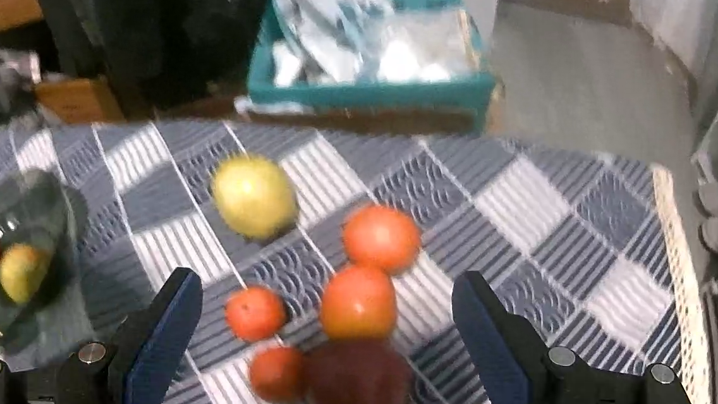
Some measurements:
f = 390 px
Q: Is the yellow pear small enough across to fit a 5 inches opening? (Y/N)
A: Y
Q: the yellow pear vs the dark red apple, which is further away
A: the yellow pear
Q: Compute the depth of the yellow-green fruit in camera coordinates. No need to be exact. Don't use digits.
A: eleven inches
